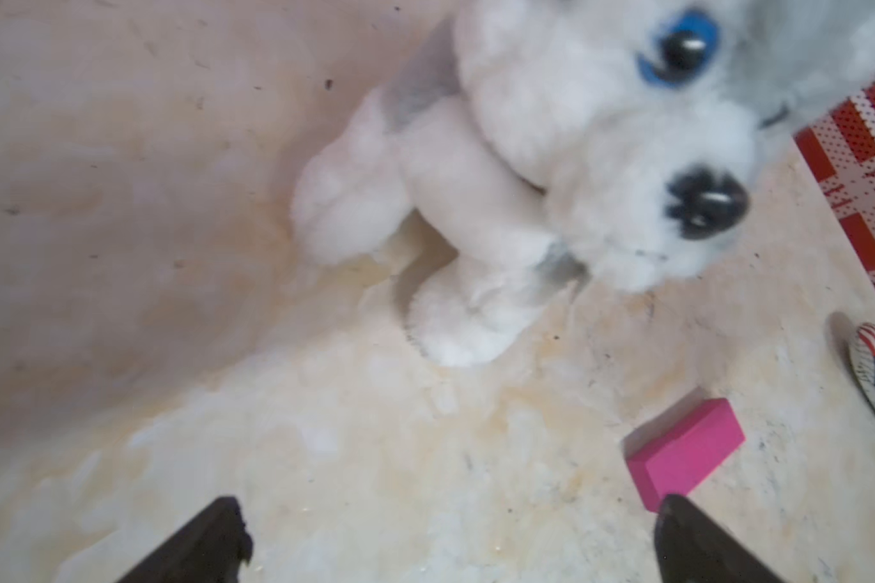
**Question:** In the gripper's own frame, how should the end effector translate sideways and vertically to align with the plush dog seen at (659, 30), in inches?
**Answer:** right: 1.7 in, up: 3.5 in

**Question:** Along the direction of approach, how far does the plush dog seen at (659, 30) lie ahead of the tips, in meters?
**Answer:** 0.034 m

